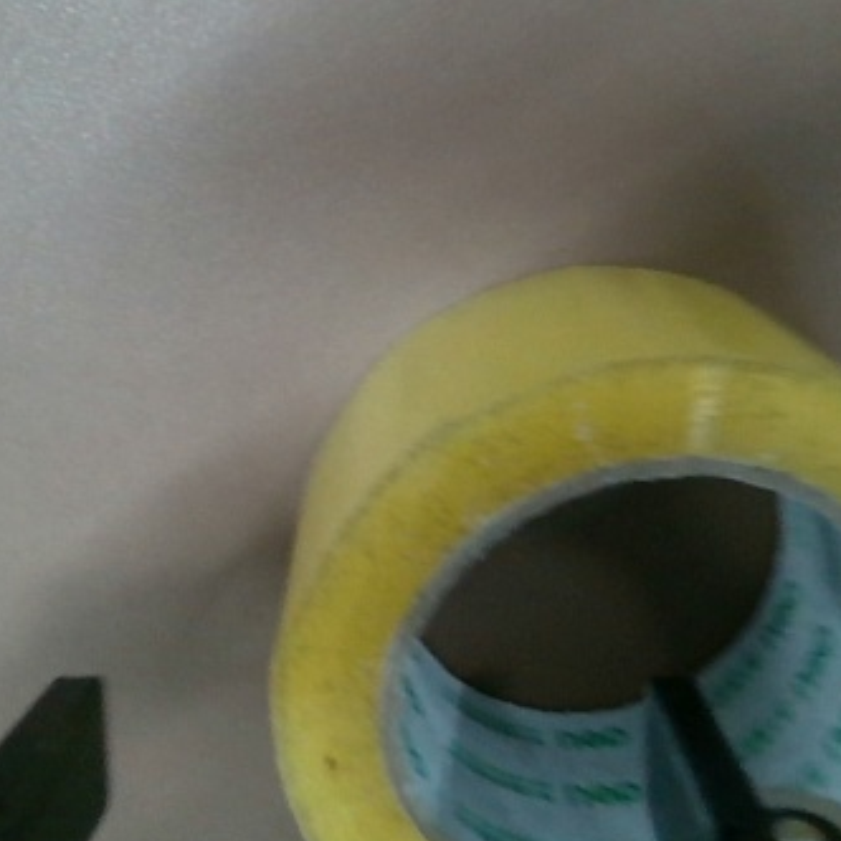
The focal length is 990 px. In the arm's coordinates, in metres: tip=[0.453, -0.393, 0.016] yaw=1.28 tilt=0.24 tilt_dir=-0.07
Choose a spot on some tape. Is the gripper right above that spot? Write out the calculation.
Tape: pixel (457, 804)
Going straight down, the gripper lands at: (376, 703)
Gap right in the image ≈ 0.012 m
Gap up in the image ≈ -0.010 m
Image right, in the arm's axes = (cos(yaw), sin(yaw)) = (cos(1.28), sin(1.28)) = (0.287, 0.958)
Image up, in the arm's axes = (-sin(yaw), cos(yaw)) = (-0.958, 0.287)
Move = gap right · image right + gap up · image up = 0.012 · (0.287, 0.958) + (-0.010) · (-0.958, 0.287) = (0.013, 0.009) m
Goal = tip + move = (0.453, -0.393) + (0.013, 0.009) = (0.466, -0.384) m
Length of the move = √(0.013² + 0.009²) = 0.016 m
Lined up (within 0.02 m)? 0.016 < 0.02, so yes
